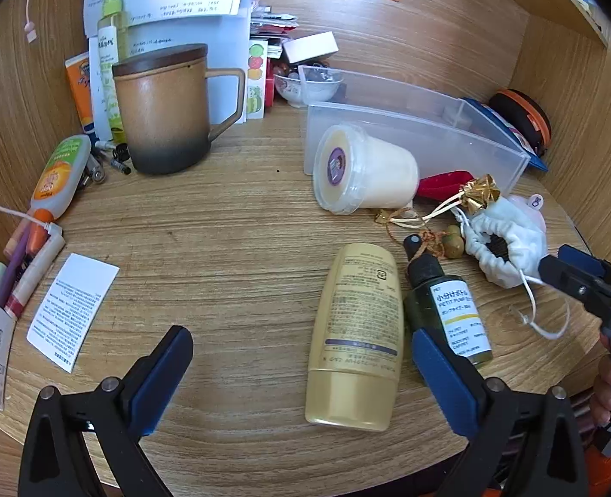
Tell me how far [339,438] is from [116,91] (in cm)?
28.9

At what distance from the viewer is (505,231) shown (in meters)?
0.148

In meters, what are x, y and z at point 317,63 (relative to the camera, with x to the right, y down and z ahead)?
(0.018, -0.261, 0.306)

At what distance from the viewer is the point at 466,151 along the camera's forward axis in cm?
20.9

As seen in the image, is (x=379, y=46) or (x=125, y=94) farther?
(x=379, y=46)

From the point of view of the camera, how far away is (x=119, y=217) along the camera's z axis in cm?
17.8

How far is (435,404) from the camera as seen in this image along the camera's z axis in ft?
0.378

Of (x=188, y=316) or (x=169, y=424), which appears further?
(x=188, y=316)

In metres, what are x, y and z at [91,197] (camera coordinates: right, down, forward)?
(-0.205, -0.050, 0.189)

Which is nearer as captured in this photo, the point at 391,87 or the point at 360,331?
the point at 360,331

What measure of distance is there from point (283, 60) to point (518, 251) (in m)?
0.354

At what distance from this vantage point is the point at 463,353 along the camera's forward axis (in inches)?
3.86

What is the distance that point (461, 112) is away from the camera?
0.310 m

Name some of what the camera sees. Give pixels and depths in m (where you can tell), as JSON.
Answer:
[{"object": "orange-green tube", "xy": [60, 177]}, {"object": "brown lidded mug", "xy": [165, 112], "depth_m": 0.170}, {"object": "dark green pump bottle", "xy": [449, 306], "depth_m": 0.115}, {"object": "cream cup", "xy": [365, 171], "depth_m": 0.160}, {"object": "pouch", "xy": [505, 246], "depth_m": 0.155}, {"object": "gold tube", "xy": [356, 338], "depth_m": 0.113}]

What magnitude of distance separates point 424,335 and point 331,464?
0.248 ft

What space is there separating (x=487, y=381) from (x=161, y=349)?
11.1 cm

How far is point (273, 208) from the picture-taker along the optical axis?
0.201 metres

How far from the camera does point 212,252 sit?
16.8 cm
